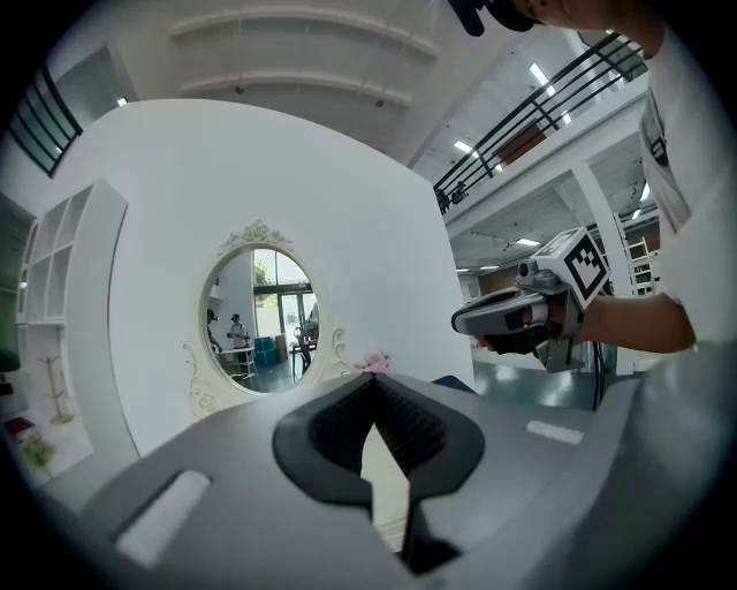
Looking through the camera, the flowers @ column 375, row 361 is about 619 mm away.
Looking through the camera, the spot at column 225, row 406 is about 447 mm away.
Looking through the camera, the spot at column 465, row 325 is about 171 mm away.
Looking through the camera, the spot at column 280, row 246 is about 606 mm away.
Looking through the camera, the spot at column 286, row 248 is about 614 mm away.
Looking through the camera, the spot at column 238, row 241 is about 545 mm away.
